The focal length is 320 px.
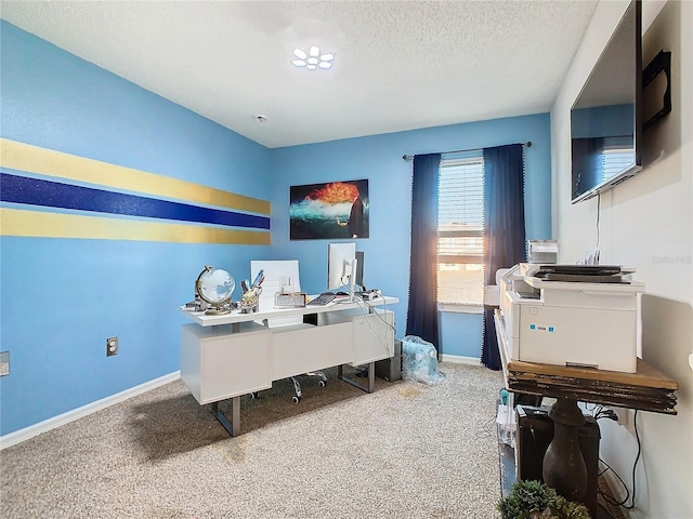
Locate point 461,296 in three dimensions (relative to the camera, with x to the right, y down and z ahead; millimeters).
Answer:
(1298, 420, 3559)

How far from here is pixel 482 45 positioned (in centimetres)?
220

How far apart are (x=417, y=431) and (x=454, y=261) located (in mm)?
2003

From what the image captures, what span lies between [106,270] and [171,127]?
1479 mm

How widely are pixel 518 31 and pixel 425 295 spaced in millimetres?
2469

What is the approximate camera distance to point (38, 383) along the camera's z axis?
2.11 m

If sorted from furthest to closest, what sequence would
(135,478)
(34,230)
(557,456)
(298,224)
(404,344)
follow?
(298,224) > (404,344) > (34,230) > (135,478) > (557,456)

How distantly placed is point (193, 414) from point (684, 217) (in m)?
2.90

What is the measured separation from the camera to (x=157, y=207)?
2.93 m

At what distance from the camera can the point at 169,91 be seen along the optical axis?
2832 millimetres

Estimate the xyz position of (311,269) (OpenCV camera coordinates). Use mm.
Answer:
(-478, 140, 4293)

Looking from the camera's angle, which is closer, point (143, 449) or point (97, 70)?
point (143, 449)

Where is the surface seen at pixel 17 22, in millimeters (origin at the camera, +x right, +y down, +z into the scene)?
(-2059, -1489, 1981)

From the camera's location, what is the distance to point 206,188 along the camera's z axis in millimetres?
3465

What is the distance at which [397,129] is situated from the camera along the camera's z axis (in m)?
3.75

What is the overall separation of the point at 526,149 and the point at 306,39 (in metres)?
2.48

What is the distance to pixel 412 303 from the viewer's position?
12.1ft

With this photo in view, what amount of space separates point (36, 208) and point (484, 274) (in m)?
3.82

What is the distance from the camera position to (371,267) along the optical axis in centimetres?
397

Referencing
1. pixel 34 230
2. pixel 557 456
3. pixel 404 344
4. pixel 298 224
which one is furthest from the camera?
pixel 298 224

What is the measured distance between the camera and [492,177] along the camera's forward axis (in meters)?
3.38

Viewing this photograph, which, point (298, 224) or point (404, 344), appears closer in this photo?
point (404, 344)

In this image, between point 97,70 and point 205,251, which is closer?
point 97,70
